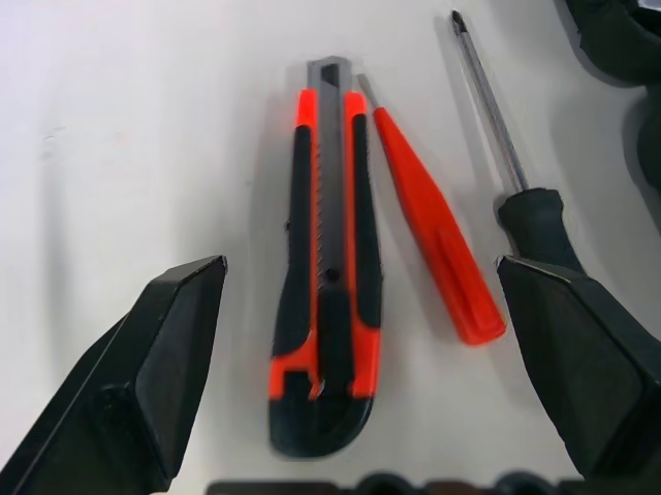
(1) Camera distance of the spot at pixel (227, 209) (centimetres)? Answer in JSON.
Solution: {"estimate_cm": 14.8}
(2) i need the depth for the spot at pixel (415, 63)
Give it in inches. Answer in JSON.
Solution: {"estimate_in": 6.7}
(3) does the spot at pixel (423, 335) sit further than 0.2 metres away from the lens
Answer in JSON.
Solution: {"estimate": false}
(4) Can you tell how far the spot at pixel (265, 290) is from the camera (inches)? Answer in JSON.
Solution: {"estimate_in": 5.5}
